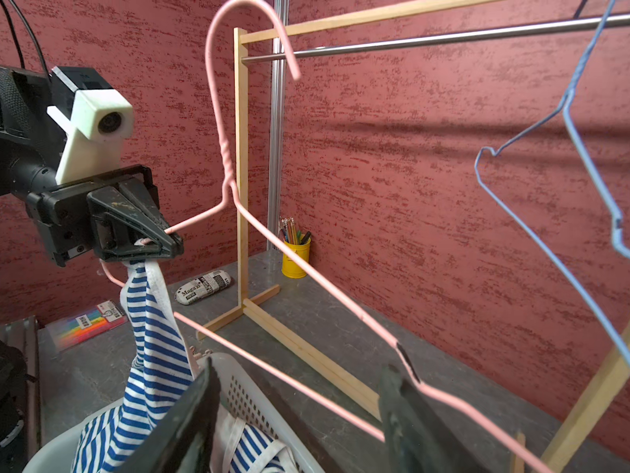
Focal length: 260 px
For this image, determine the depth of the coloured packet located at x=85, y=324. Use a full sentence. The coloured packet located at x=85, y=324 appears at a camera distance of 584 mm.
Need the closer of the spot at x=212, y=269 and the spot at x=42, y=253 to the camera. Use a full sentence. Of the spot at x=42, y=253 and the spot at x=212, y=269, the one nearer the lens is the spot at x=42, y=253.
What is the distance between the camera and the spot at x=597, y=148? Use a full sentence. The camera's distance to the spot at x=597, y=148 comes out to 441 mm.
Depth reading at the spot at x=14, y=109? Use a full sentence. The camera's distance to the spot at x=14, y=109 comes out to 216 mm.
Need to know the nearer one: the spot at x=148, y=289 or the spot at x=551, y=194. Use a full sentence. Comparing how far the spot at x=148, y=289 and the spot at x=551, y=194 are from the camera, the nearer is the spot at x=148, y=289.
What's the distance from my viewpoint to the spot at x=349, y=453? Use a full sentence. From the viewpoint of this photo, the spot at x=349, y=453 is 446 mm away.
